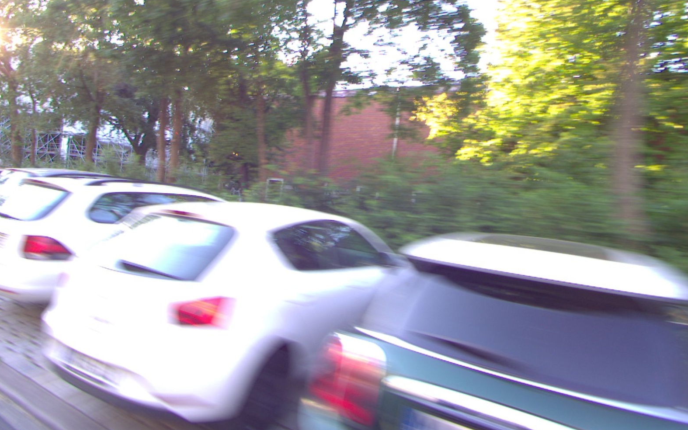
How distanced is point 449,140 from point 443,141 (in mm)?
650

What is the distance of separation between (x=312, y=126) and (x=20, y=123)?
13.5 metres

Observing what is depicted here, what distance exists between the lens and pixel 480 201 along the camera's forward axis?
708cm

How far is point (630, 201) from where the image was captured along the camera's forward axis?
5.00 metres

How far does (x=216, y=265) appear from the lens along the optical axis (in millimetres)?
4222

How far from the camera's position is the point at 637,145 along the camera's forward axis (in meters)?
4.94

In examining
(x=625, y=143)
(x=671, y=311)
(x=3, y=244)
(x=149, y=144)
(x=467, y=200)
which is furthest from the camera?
(x=149, y=144)

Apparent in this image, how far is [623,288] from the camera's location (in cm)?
155

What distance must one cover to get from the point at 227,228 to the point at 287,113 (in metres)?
8.30

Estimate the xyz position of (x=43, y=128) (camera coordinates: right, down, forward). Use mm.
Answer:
(-10608, -2930, 15024)

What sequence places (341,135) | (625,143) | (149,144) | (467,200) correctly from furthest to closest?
(341,135) > (149,144) > (467,200) > (625,143)

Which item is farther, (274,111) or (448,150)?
(448,150)

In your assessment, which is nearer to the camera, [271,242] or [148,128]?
[271,242]

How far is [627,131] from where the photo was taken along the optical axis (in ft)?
16.1

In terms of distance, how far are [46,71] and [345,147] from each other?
17.5 meters

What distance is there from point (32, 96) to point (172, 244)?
18.7 metres

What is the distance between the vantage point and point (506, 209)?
6.38 metres

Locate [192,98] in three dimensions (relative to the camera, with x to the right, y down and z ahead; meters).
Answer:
(-3.63, -2.68, 10.25)

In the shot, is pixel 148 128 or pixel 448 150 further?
pixel 148 128

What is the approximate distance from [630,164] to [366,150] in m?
22.6

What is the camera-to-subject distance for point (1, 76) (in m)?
19.4

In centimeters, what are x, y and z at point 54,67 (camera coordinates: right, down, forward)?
(-901, -442, 1327)

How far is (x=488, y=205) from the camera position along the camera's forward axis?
651 cm
